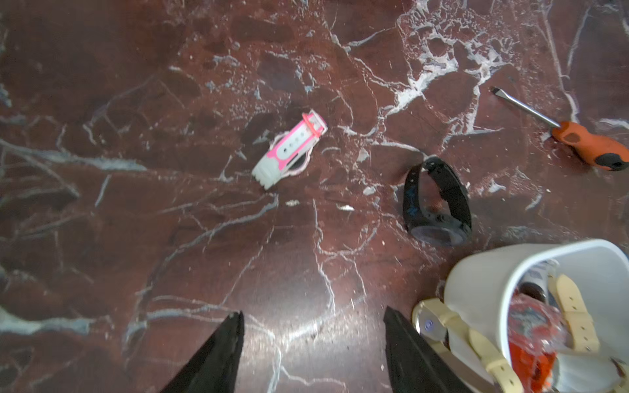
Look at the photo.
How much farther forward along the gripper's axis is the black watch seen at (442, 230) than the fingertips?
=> 3.3 inches
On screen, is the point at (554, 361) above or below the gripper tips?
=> below
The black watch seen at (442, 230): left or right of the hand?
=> right
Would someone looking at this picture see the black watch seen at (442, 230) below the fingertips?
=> no
